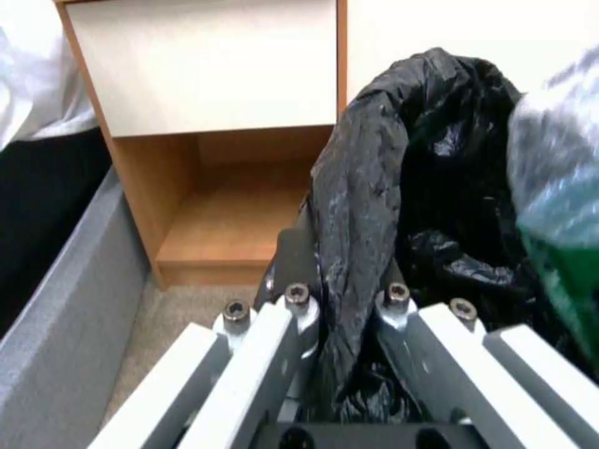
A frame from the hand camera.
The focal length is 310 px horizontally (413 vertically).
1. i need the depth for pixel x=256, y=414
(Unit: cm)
6.7
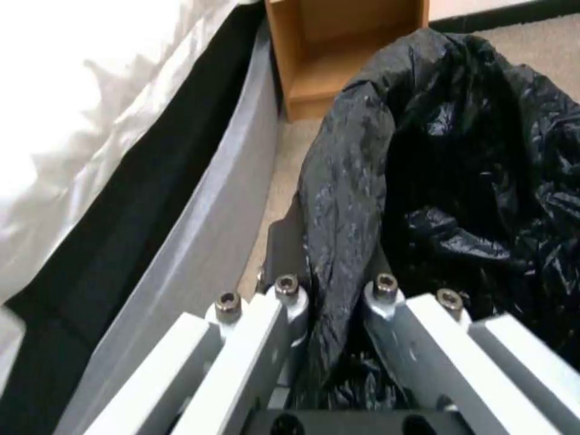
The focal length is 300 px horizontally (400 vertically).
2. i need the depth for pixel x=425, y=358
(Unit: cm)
7.6
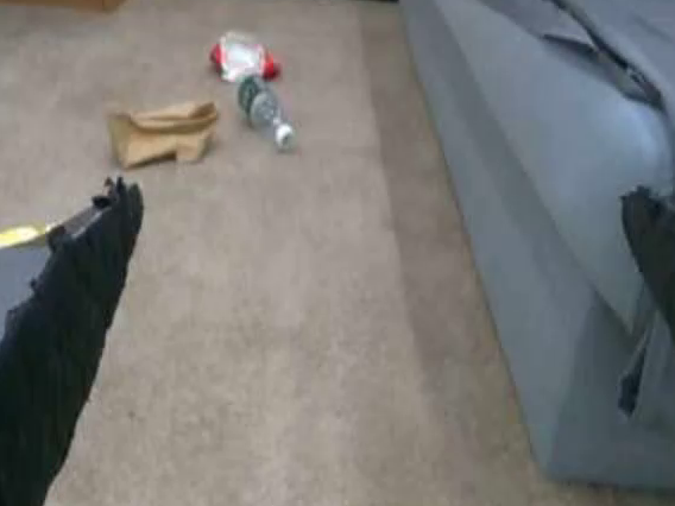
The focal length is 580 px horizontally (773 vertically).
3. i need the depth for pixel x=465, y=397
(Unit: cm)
65.3
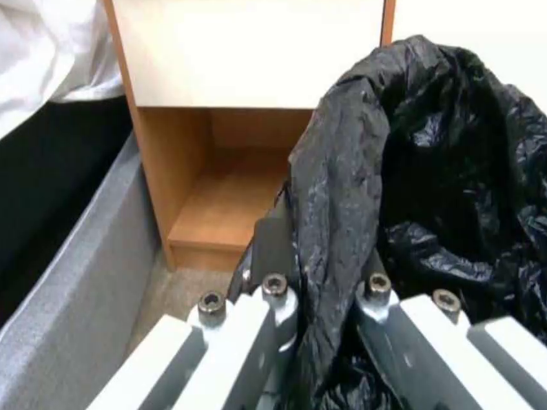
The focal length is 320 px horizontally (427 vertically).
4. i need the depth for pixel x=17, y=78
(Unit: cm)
31.5
